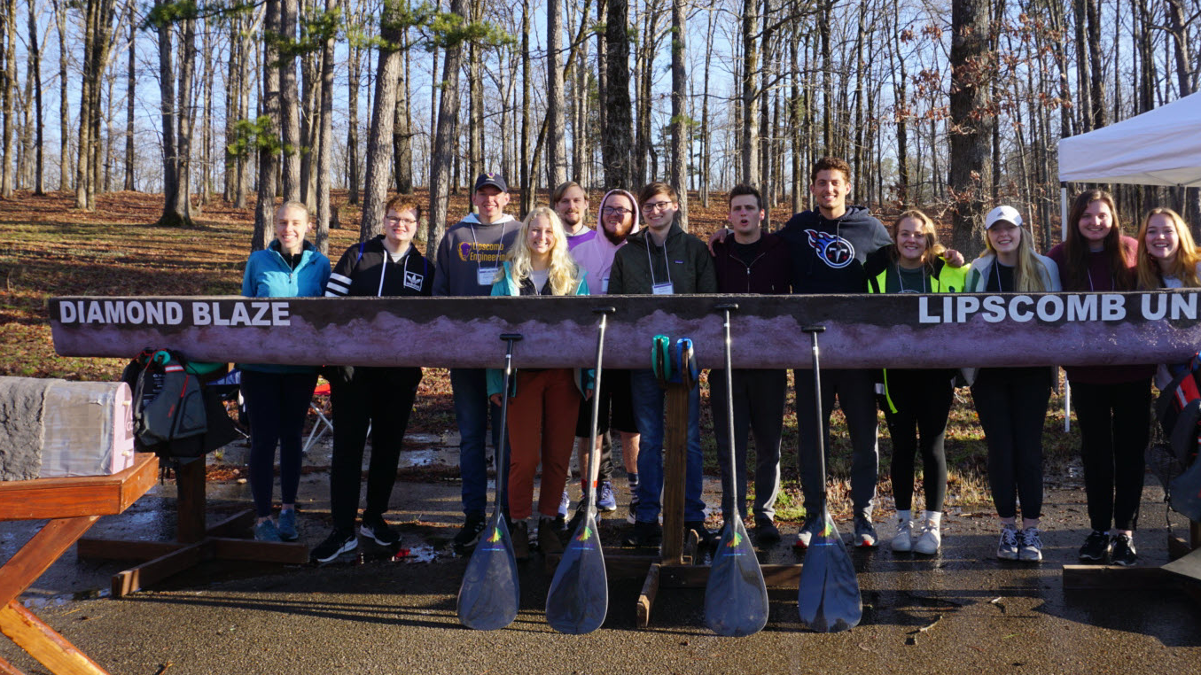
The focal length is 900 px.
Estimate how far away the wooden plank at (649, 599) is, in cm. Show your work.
Edges: (656, 563), (638, 627)
True size ≈ 28.8 cm
Size in pixels = sqrt((656 - 638)^2 + (627 - 563)^2) = 66 px
Distance from the camera = focal length * true size / size in pixels = 900 * 28.8 / 66 = 392.7 cm
